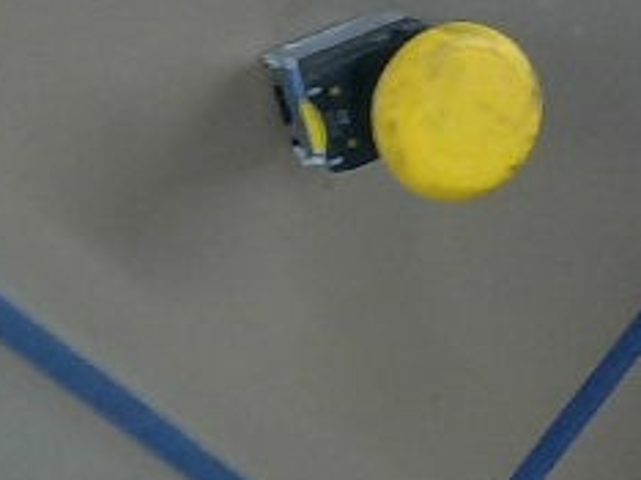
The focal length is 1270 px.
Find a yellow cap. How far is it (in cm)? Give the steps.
Pixel: (458, 94)
Edge pixels: (457, 23), (457, 198)
Size in pixels = 198 - 23 = 175 px
Real size: about 3.8 cm
Depth = focal length * real size / size in pixels = 1270 * 3.8 / 175 = 27.6 cm
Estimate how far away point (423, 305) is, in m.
0.363
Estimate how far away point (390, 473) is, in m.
0.369
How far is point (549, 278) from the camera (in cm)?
37.3
